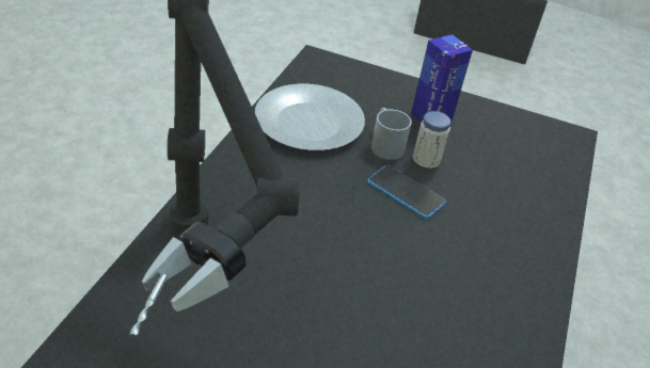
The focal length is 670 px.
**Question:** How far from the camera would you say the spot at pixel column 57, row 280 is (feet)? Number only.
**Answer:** 7.0

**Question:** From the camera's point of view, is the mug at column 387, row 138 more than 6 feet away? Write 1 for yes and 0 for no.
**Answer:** 0

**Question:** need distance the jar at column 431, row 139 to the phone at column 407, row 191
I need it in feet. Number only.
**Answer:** 0.4

